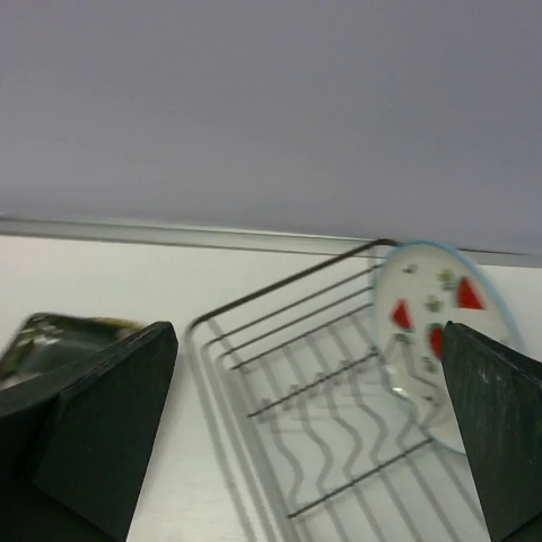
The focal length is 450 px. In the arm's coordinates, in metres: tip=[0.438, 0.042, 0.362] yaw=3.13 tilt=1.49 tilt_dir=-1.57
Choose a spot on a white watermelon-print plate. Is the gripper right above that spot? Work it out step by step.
White watermelon-print plate: pixel (428, 287)
Where the gripper would land: (334, 506)
Error right in the picture ~ 0.091 m
Error up in the picture ~ 0.148 m
Picture right, in the arm's axes = (cos(yaw), sin(yaw)) = (cos(3.13), sin(3.13)) = (-1.000, 0.012)
Picture up, in the arm's axes = (-sin(yaw), cos(yaw)) = (-0.012, -1.000)
Move = error right * picture right + error up * picture up = 0.091 * (-1.000, 0.012) + 0.148 * (-0.012, -1.000) = (-0.093, -0.147) m
Target = tip + move = (0.438, 0.042) + (-0.093, -0.147) = (0.345, -0.105) m
Length of the move = sqrt((-0.093)**2 + (-0.147)**2) = 0.174 m
Lined up (within 0.02 m)? 0.174 >= 0.02, so no
